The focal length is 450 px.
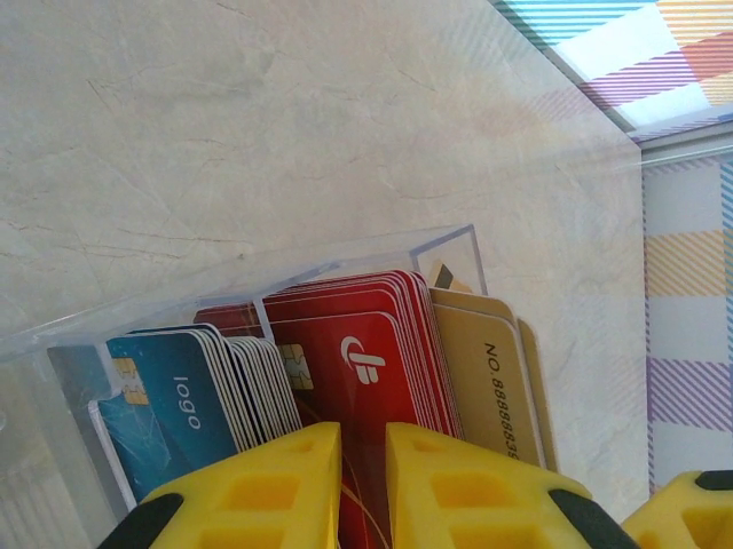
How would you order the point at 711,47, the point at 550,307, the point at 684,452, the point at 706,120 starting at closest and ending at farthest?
1. the point at 550,307
2. the point at 711,47
3. the point at 706,120
4. the point at 684,452

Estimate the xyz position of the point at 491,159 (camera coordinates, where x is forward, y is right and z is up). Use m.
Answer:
(0.313, 0.092, 0.081)

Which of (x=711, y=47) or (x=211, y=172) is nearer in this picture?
(x=211, y=172)

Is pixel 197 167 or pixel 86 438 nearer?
pixel 86 438

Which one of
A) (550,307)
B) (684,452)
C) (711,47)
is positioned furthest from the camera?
(684,452)

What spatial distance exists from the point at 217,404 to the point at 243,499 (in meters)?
0.024

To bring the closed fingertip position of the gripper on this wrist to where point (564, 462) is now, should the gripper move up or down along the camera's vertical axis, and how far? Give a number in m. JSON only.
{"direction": "down", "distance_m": 0.123}

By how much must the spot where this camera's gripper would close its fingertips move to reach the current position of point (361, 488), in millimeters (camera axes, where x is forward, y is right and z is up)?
(11, 0, -14)

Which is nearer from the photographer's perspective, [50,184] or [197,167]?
[50,184]

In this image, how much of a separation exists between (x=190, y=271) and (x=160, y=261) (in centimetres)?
1.1

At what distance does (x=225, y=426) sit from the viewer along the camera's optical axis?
0.090 m

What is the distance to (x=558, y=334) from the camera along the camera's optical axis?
381 mm

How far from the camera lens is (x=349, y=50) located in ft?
0.719

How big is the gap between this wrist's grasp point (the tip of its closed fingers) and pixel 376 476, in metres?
0.012

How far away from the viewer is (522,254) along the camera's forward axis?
34.0 centimetres

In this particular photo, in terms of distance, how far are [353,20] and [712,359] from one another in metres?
0.649

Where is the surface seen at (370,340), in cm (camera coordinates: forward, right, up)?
(9.1, 0.2, -1.3)

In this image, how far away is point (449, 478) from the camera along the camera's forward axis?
6.9 centimetres

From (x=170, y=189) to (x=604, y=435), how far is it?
472mm

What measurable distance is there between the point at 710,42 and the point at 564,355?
1.019ft

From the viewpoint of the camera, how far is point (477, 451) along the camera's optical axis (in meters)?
0.074

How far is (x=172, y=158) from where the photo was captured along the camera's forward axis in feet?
0.511

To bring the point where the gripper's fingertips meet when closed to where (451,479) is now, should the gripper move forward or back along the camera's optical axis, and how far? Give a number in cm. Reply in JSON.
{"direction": "back", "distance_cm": 2.3}

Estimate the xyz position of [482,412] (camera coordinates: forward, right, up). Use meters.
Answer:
(0.094, 0.026, -0.029)

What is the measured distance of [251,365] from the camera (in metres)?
0.092

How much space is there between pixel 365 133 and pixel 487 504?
0.190 m

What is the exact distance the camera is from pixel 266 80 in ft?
0.606
